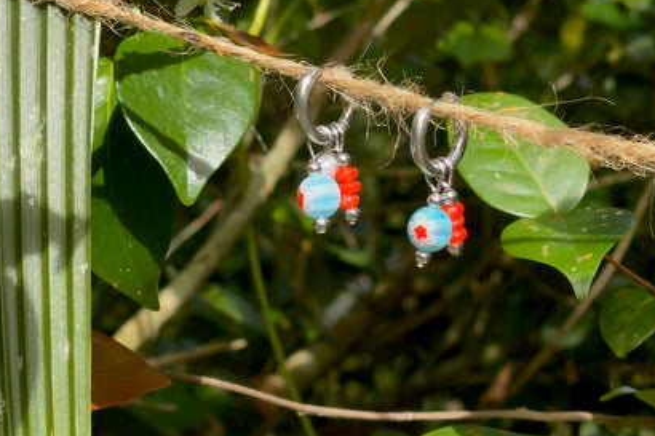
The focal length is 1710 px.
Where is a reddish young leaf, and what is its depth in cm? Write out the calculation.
Pixel: (119, 372)
Edges: (91, 355), (152, 392)
Size in pixels = √((152 - 91)² + (392 - 355)²) = 71 px
Physical size ≈ 1.6 cm
Distance from the camera = focal length · physical size / size in pixels = 1710 · 1.6 / 71 = 38.5 cm
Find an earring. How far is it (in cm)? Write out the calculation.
Pixel: (440, 195)
Edges: (424, 265), (444, 93)
Size in pixels = √((444 - 424)² + (265 - 93)²) = 173 px
Physical size ≈ 3.3 cm
Distance from the camera = focal length · physical size / size in pixels = 1710 · 3.3 / 173 = 32.6 cm
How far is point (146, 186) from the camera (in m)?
0.369
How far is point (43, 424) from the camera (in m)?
0.331
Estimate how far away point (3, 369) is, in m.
0.333
